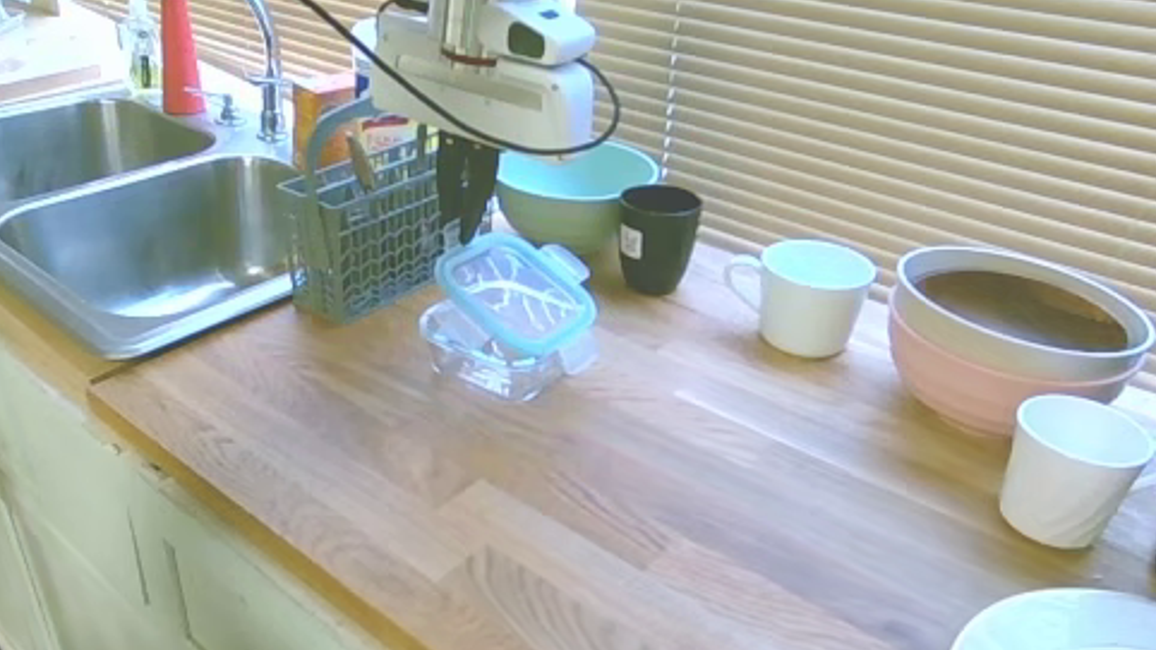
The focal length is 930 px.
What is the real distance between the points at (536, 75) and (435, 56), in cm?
10.0
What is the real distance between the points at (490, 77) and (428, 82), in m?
0.060
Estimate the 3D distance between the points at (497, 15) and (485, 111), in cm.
8.2
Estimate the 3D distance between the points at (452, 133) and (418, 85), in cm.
4.8
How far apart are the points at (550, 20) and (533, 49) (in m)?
0.030
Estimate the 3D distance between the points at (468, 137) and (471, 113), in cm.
2.5
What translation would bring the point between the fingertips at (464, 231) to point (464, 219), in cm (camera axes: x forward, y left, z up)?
-2.0, 0.0, 0.8
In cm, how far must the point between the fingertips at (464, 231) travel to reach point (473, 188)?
5.1
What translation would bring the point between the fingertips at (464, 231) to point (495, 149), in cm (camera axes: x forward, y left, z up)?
-6.1, -2.6, 6.0
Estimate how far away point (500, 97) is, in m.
0.726
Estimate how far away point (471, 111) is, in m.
0.746
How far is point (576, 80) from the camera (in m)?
0.694
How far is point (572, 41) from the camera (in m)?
0.679
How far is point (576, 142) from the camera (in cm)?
71.2
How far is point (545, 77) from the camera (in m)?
0.686
